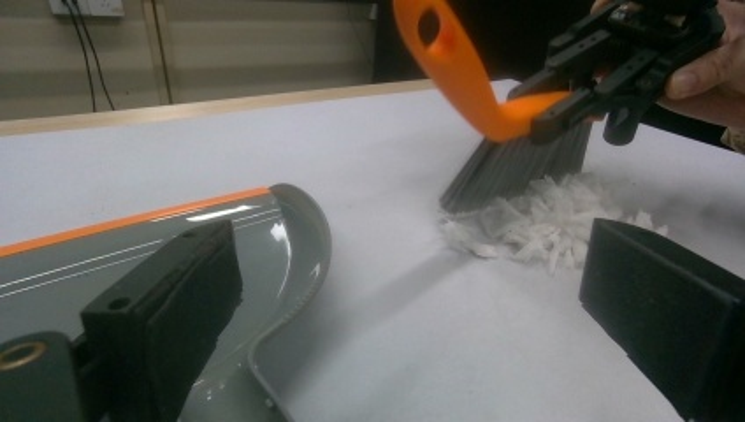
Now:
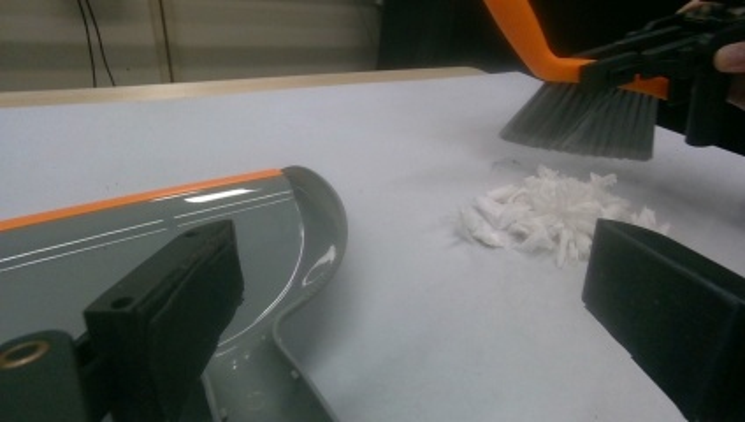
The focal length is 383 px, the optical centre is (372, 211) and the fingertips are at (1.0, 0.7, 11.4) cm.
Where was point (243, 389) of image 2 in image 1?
[216, 419]
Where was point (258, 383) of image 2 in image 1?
[232, 415]
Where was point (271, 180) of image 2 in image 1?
[259, 198]
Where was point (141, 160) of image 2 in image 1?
[128, 184]
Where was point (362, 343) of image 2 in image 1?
[348, 364]
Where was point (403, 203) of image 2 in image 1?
[392, 216]
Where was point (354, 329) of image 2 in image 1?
[339, 351]
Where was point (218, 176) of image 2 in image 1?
[205, 197]
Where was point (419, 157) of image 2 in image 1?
[409, 169]
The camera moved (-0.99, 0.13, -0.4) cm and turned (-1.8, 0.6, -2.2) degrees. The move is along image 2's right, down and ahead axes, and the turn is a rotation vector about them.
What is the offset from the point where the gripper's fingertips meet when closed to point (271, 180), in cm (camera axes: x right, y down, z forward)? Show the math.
In image 1: (259, 198)
Lens distortion: small
Corrected for the turn = (259, 198) rotated by (1.8, -0.6, 2.2) degrees = (255, 181)
Parallax in x = 255 − 271 = -16 px
Pixels from centre = 255 − 372 = -117 px
Depth = (focal length × move right − pixels from centre × move ahead) / parallax = (383 × (-0.99) − (-117) × (-0.4)) / (-16) = (-379.17 − 46.8) / (-16) = -425.97 / (-16) = 26.6 cm
Right of the camera = (x − centre x) × depth / focal length = (271 − 372) × 26.6 / 383 = -7.0 cm
Down from the camera = (y − centre y) × depth / focal length = (180 − 211) × 26.6 / 383 = -2.2 cm
Offset = (right, down, depth) − fingertips = (-7.0, -2.2, 26.6) − (1.0, 0.7, 11.4) = (-8.0, -2.9, 15.2) cm
Between the fingers? no
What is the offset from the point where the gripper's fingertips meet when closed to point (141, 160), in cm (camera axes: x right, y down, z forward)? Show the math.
In image 1: (128, 184)
Lens distortion: small
Corrected for the turn = (128, 184) rotated by (1.8, -0.6, 2.2) degrees = (123, 162)
Parallax in x = 123 − 141 = -18 px
Pixels from centre = 123 − 372 = -249 px
Depth = (focal length × move right − pixels from centre × move ahead) / parallax = (383 × (-0.99) − (-249) × (-0.4)) / (-18) = (-379.17 − 99.6) / (-18) = -478.77 / (-18) = 26.6 cm
Right of the camera ≈ -16.2 cm
Down from the camera ≈ -3.5 cm
Offset = (right, down, depth) − fingertips = (-16.2, -3.5, 26.6) − (1.0, 0.7, 11.4) = (-17.2, -4.2, 15.2) cm
Between the fingers? no
